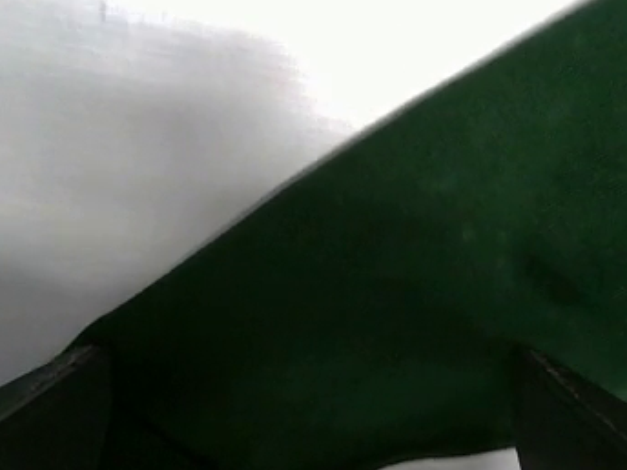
Guess how far point column 66, row 175 is from the lens.
A: 6.6 cm
B: 14.4 cm
Answer: B
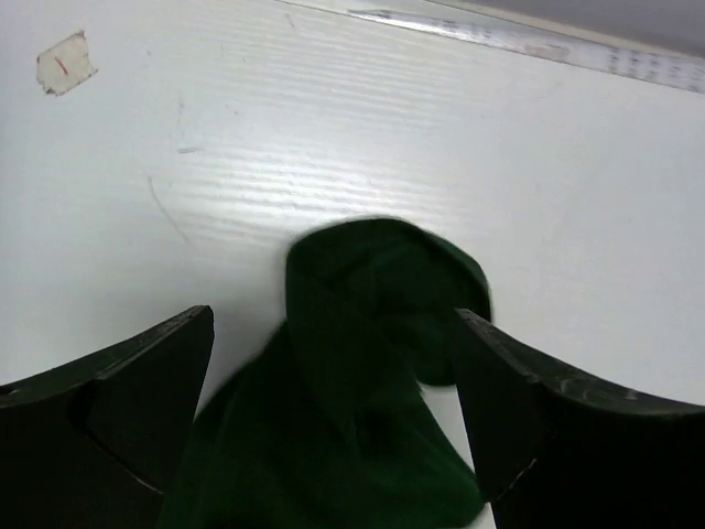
Guess how far point column 527, row 240 is from the lens.
A: 13.8 cm
B: 24.2 cm
C: 42.4 cm
Answer: B
